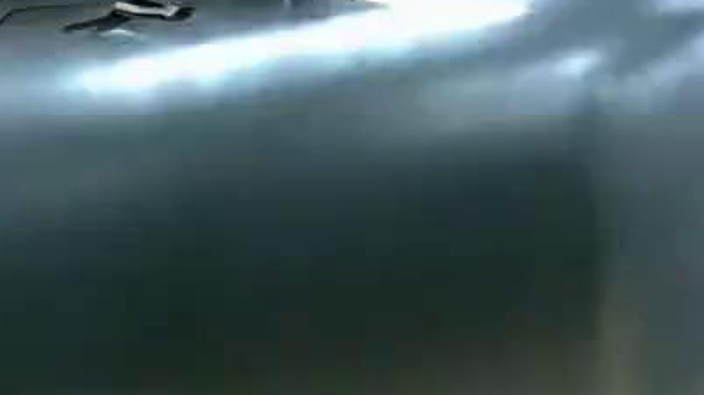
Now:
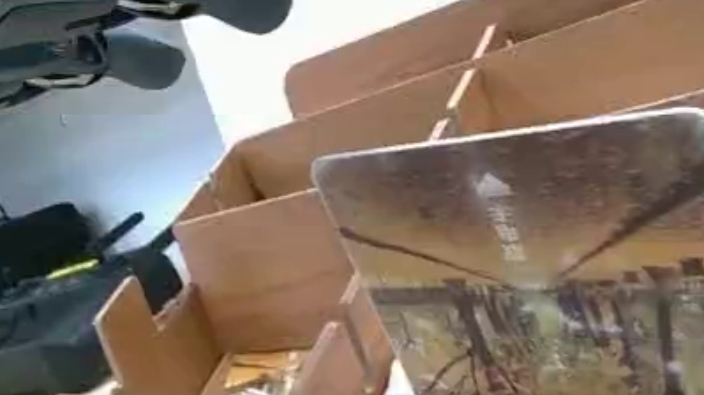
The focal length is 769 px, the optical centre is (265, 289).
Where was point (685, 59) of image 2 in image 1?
out of view
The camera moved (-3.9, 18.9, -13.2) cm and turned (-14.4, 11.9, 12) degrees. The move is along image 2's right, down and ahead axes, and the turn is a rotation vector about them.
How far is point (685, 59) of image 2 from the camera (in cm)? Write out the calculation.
Same point in image 1: out of view, so can't triangulate
Estimated depth ≈ 19.6 cm
